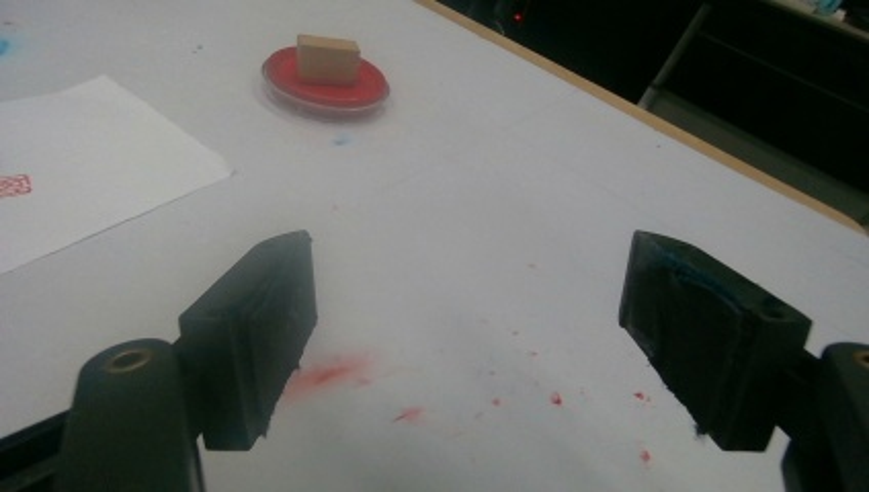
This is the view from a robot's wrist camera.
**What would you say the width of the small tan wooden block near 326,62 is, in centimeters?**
4

